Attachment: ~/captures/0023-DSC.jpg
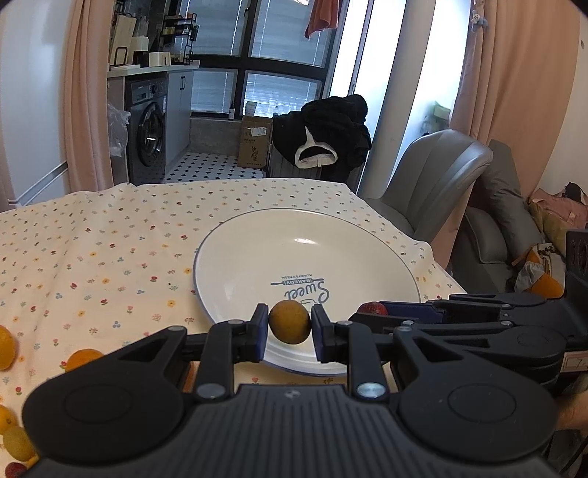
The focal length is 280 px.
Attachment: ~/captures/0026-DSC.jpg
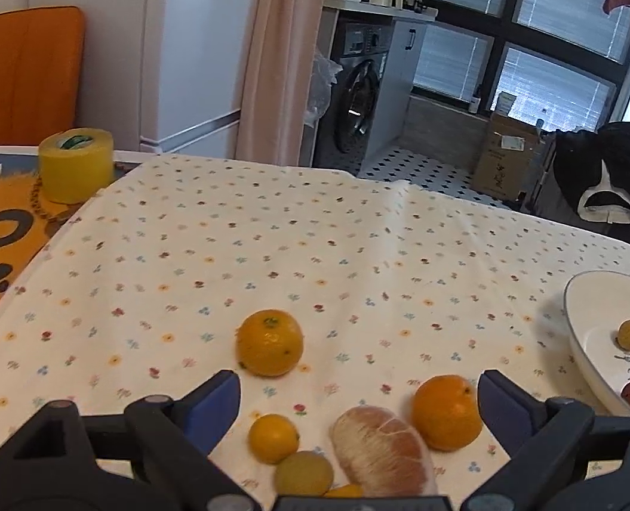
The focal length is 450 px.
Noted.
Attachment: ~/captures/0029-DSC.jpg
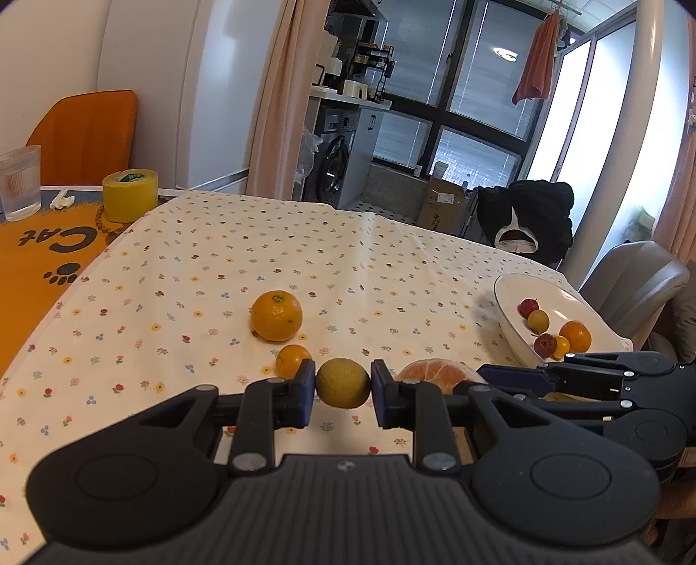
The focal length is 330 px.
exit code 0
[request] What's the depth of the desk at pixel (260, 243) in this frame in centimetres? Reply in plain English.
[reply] Around 36.1 cm.
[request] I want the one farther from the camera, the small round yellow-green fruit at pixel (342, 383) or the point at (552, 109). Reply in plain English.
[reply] The farther one is the point at (552, 109).
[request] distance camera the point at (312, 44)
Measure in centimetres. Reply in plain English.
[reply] The camera is 94.8 cm from the point at (312, 44).
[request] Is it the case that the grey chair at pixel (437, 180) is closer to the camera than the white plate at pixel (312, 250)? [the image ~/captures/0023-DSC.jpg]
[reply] nope
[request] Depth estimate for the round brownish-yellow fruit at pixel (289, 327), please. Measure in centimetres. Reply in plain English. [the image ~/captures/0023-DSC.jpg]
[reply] The camera is 13.0 cm from the round brownish-yellow fruit at pixel (289, 327).
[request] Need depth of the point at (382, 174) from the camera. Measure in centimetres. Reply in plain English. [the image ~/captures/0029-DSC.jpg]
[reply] Roughly 270.3 cm.
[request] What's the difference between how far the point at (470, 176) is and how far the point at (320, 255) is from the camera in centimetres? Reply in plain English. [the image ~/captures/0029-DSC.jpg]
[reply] Around 221.2 cm deeper.
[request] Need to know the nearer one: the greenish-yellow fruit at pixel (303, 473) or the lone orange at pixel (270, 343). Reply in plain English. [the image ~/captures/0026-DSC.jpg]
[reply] The greenish-yellow fruit is in front.
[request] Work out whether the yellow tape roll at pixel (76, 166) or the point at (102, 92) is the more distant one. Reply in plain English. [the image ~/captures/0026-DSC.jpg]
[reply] The point at (102, 92) lies farther out.
